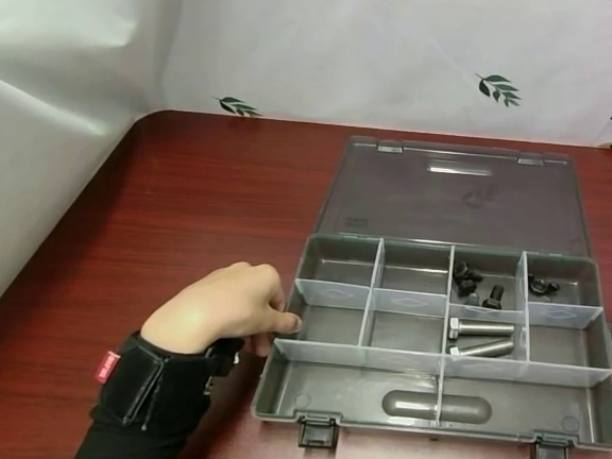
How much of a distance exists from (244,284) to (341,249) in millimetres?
147

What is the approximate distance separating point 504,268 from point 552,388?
146mm

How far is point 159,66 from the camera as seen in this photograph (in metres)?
0.667

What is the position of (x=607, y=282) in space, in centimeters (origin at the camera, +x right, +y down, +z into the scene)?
(33.6, 6.8, 49.5)

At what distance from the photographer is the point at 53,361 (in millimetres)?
529

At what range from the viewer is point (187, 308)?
1.276 ft

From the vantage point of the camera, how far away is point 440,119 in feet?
2.063

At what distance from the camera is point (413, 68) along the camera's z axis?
1.850 ft

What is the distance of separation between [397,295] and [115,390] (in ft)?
0.781

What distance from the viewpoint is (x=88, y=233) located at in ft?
2.040

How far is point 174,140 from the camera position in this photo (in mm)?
716

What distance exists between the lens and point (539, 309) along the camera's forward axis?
452 mm

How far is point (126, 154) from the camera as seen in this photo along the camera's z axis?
71.0cm

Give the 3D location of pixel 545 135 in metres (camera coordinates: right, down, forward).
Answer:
(0.314, -0.140, 0.600)

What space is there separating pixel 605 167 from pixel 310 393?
0.481 metres

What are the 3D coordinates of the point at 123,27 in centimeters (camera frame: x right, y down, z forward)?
(-16.3, -21.1, 52.0)
